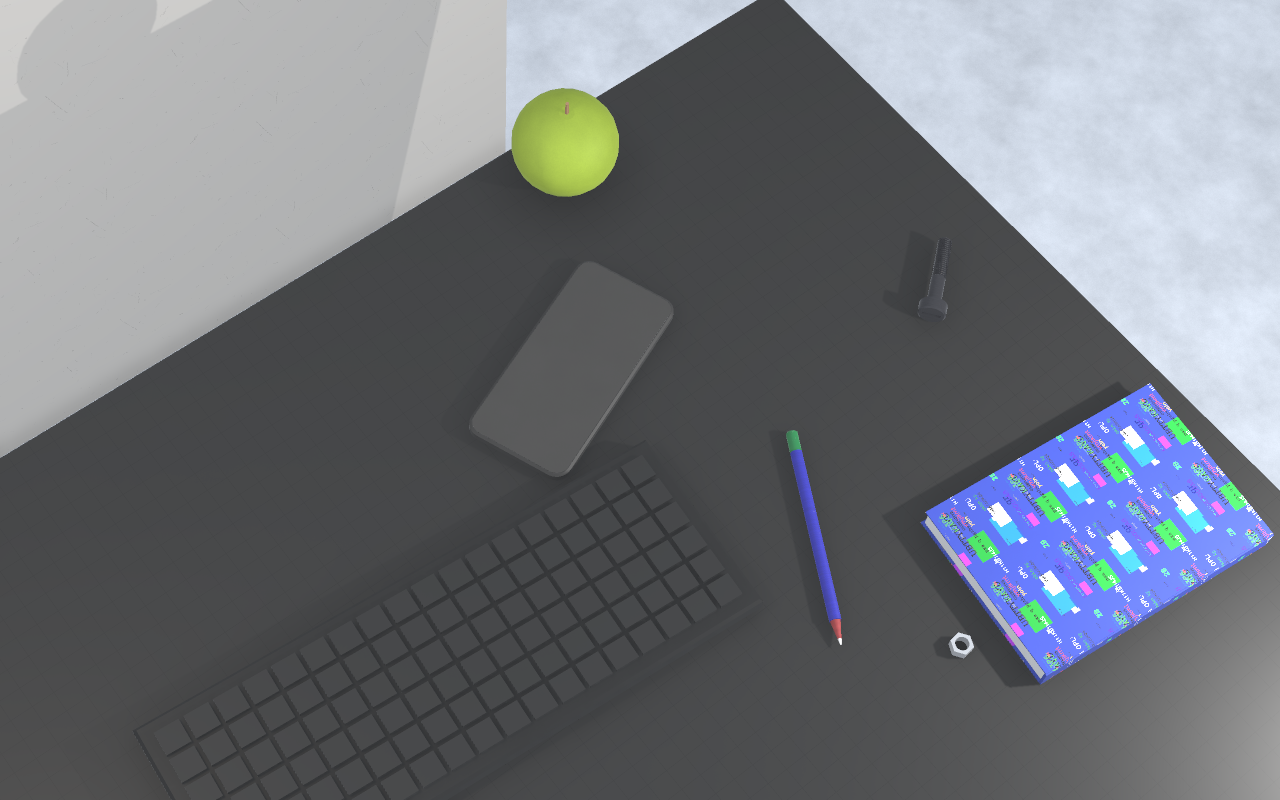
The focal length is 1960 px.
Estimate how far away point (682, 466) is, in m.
1.251
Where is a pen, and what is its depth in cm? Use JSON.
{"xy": [814, 532], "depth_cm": 122.7}
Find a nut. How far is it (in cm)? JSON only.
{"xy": [965, 640], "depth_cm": 120.4}
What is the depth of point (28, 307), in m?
1.728
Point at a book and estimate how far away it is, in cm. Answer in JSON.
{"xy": [1095, 531], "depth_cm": 123.0}
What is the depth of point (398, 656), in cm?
116.1
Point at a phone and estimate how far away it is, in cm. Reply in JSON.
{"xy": [571, 370], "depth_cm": 126.9}
